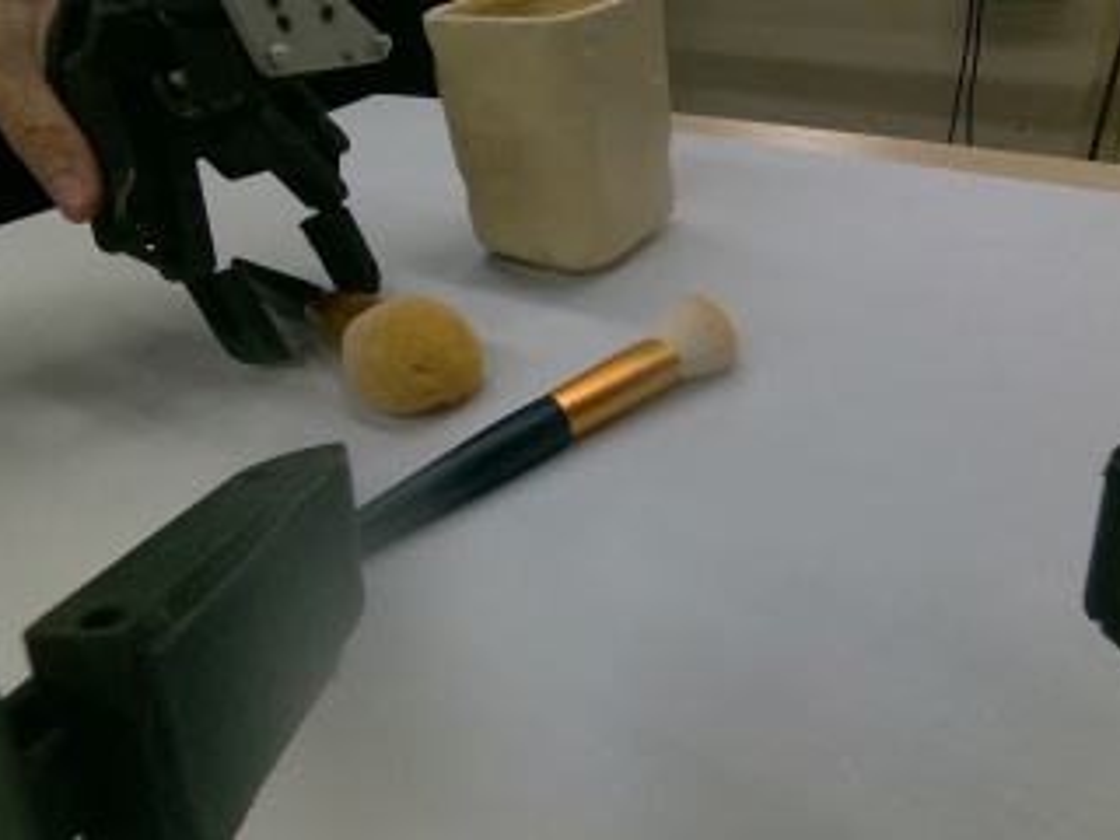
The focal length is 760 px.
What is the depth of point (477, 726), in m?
0.173
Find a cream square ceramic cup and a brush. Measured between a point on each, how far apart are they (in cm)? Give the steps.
Cream square ceramic cup: at (554, 78), depth ~ 29.0 cm
Brush: at (687, 351), depth ~ 26.4 cm
Gap across the image ~ 11.8 cm
Depth gap = 29.0 - 26.4 = 2.6 cm
Total distance = sqrt(gap across the image**2 + depth gap**2) = sqrt(11.8**2 + 2.6**2) = 12.1 cm
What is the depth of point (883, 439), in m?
0.239
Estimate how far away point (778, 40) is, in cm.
147.4
